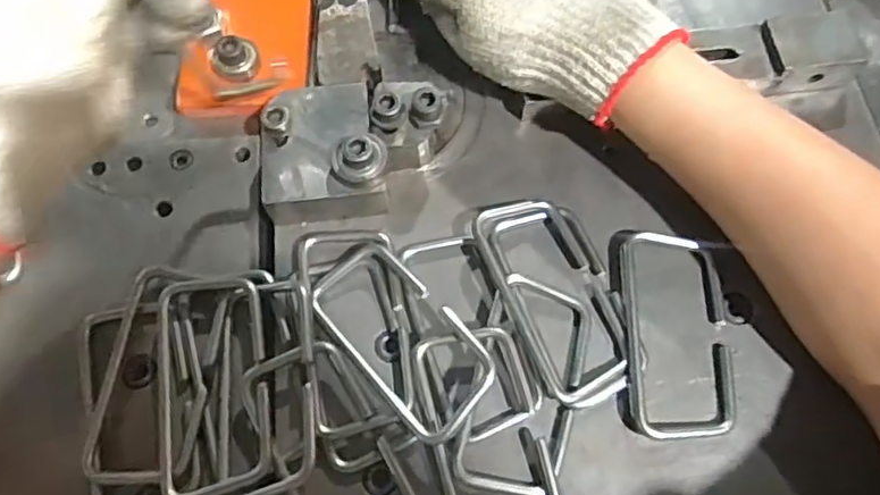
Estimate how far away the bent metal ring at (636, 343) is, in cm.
34.3
